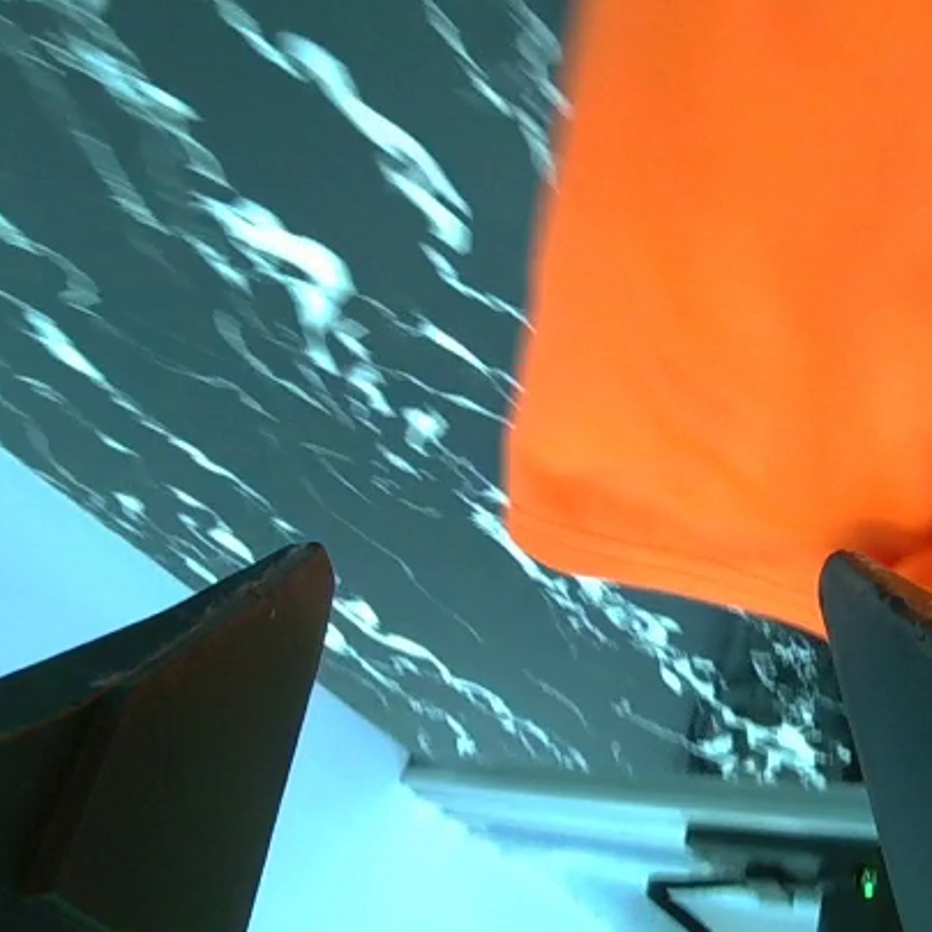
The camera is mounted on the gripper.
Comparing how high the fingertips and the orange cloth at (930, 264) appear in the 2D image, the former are lower.
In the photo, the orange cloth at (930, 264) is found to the right of the gripper.
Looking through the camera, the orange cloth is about 16.6 cm away.
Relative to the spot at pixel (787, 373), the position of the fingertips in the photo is lower.
